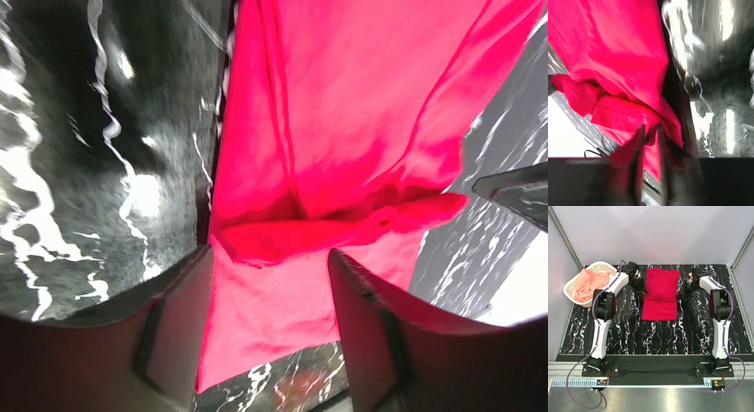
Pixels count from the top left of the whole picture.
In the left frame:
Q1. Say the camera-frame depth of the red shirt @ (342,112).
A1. 19.1 cm

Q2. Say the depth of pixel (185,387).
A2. 10.2 cm

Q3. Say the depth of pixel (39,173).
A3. 13.6 cm

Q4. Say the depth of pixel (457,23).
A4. 19.8 cm

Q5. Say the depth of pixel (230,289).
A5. 22.0 cm

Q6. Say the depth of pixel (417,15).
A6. 18.2 cm

